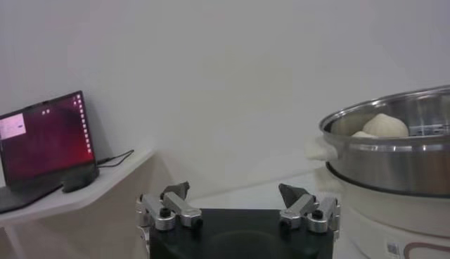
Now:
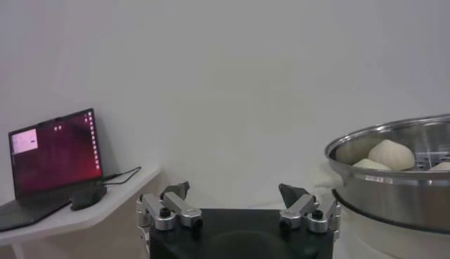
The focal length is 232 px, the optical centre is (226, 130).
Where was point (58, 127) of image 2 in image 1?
[46, 111]
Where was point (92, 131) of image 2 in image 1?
[82, 115]
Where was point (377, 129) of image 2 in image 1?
[372, 103]
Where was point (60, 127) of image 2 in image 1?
[48, 111]
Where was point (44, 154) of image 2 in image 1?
[33, 139]
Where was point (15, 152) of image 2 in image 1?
[2, 137]
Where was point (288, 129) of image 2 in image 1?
[282, 108]
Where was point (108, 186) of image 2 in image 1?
[101, 169]
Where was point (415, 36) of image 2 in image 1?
[411, 10]
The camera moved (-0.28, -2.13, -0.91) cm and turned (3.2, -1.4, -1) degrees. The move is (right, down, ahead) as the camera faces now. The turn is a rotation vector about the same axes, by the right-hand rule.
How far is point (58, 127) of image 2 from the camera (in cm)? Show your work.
In image 1: (46, 111)
Lens distortion: small
Corrected for the turn = (46, 111) rotated by (-3.2, 1.4, 1) degrees = (56, 121)
Parallax in y = 121 - 127 = -6 px, too small to triangulate
Depth ≈ 78.3 cm
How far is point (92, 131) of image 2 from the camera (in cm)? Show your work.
In image 1: (82, 115)
Lens distortion: small
Corrected for the turn = (82, 115) rotated by (-3.2, 1.4, 1) degrees = (90, 126)
Parallax in y = 126 - 131 = -5 px, too small to triangulate
Depth ≈ 75.9 cm
